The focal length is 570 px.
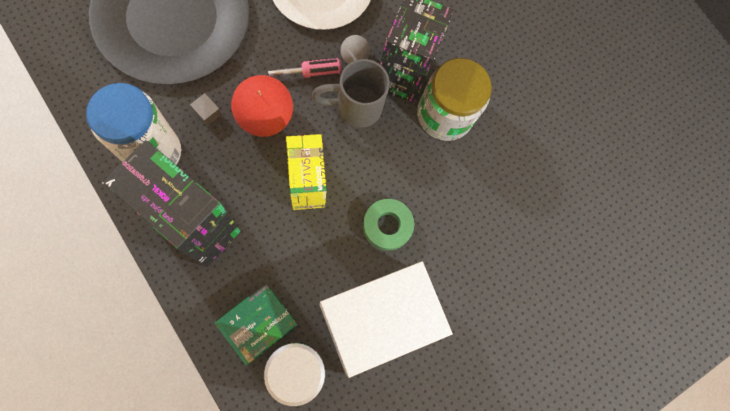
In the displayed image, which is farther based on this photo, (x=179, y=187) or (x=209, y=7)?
(x=209, y=7)

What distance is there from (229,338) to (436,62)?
490mm

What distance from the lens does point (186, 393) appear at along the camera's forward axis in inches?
54.00

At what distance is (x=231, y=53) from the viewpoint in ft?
2.674

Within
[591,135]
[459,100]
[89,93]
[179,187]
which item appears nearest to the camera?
[179,187]

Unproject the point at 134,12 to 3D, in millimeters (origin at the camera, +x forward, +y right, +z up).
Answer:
(827, -333, 279)

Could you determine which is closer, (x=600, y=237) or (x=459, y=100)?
(x=459, y=100)

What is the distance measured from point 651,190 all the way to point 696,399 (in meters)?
0.929

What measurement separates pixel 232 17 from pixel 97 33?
189 millimetres

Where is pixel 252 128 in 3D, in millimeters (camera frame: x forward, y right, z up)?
(754, -148, 102)

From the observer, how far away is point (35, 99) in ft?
4.919

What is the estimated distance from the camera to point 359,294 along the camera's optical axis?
2.270 feet

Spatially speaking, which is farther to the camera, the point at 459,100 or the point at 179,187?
the point at 459,100

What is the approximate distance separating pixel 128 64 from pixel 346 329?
0.479 meters

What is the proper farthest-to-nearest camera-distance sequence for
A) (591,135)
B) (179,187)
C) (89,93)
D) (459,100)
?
(591,135) → (89,93) → (459,100) → (179,187)

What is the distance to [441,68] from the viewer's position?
73.9cm

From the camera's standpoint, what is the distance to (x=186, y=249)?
62.3 centimetres

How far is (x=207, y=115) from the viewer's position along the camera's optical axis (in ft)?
2.567

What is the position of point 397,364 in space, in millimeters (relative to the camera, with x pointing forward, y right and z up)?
(753, 43, -210)

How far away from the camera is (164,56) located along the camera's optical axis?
2.676 feet

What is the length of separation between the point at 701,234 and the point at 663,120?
0.586 feet

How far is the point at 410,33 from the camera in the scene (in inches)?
27.81

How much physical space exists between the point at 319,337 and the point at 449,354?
17.4 cm
